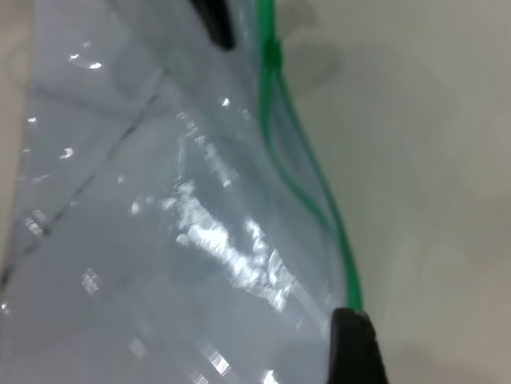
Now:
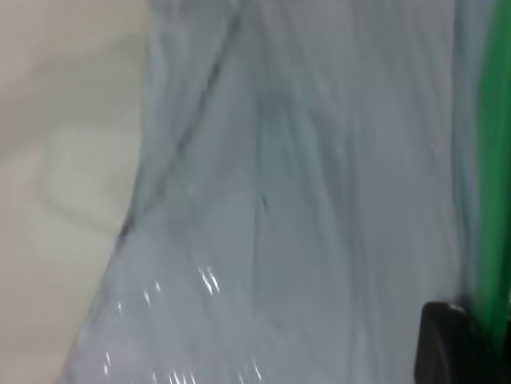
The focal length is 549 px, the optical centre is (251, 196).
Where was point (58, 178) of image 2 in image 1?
[24, 68]
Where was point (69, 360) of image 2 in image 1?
[53, 213]
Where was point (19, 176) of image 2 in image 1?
out of view
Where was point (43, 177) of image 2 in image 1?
[11, 67]
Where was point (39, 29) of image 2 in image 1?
out of view
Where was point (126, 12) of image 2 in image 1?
out of view
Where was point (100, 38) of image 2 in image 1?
out of view
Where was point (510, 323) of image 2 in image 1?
on the gripper
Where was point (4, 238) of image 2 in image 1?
out of view
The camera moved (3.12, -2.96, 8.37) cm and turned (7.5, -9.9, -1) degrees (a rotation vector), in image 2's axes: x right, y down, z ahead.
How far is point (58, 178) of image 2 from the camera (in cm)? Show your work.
In image 1: (24, 68)
Lens distortion: small
With the camera's turn undone = (24, 68) rotated by (-7.5, 9.9, 1) degrees = (134, 144)
Parallax in x = 134 - 58 = 76 px
Pixels from centre = 134 - 251 = -117 px
Depth = (focal length * move right - pixels from centre * move ahead) / parallax = (549 * 3.12 - (-117) * 8.37) / 76 = (1712.88 - (-979.29)) / 76 = 2692.17 / 76 = 35.4 cm
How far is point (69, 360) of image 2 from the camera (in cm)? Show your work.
In image 1: (53, 213)
Lens distortion: small
With the camera's turn undone = (53, 213) rotated by (-7.5, 9.9, 1) degrees = (152, 281)
Parallax in x = 152 - 69 = 83 px
Pixels from centre = 152 - 251 = -99 px
Depth = (focal length * move right - pixels from centre * move ahead) / parallax = (549 * 3.12 - (-99) * 8.37) / 83 = (1712.88 - (-828.63)) / 83 = 2541.51 / 83 = 30.6 cm
